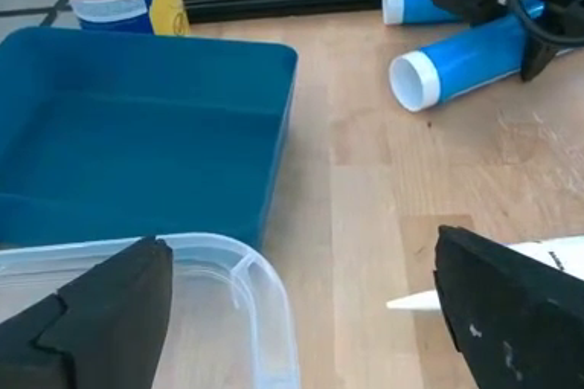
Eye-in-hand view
On a centred gripper, which side is a bumper pad against the blue-and-white tube at pixel <407, 3> least needed, right or left? Return JSON.
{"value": "left"}
To come at the blue-and-white tube at pixel <407, 3> from its side facing the gripper, should you approach it from its right or left, in the camera's view? Return JSON.
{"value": "left"}
Pushing it toward the image centre, which direction does the blue bin at pixel <102, 138> go: left or right? Return JSON.
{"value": "right"}
